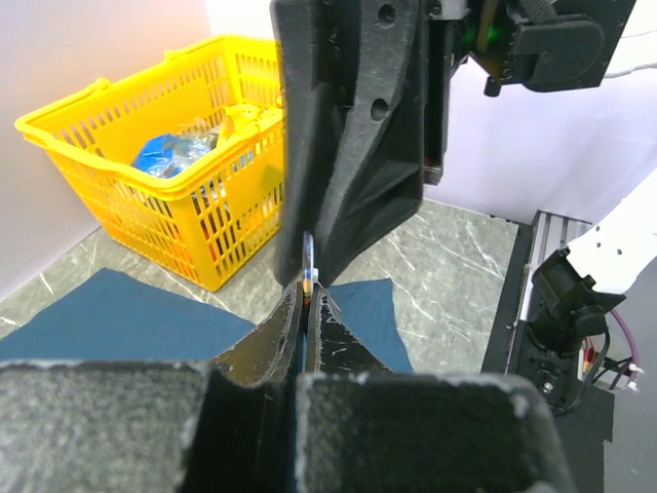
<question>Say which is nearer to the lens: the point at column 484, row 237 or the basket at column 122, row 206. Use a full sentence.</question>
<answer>Between the point at column 484, row 237 and the basket at column 122, row 206, the one closer to the camera is the basket at column 122, row 206.</answer>
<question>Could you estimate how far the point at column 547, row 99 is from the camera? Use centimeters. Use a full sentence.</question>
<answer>The distance between the lens and the point at column 547, row 99 is 62.7 cm.</answer>
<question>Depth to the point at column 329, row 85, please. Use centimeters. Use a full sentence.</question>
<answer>The z-distance from the camera to the point at column 329, row 85 is 17.3 cm.</answer>
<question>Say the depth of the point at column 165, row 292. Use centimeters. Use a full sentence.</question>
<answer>The point at column 165, row 292 has a depth from the camera of 63.7 cm.</answer>
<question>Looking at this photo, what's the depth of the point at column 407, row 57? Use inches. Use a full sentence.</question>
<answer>The range from the camera to the point at column 407, row 57 is 5.9 in.</answer>
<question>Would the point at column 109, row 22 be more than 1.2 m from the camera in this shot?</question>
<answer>no</answer>
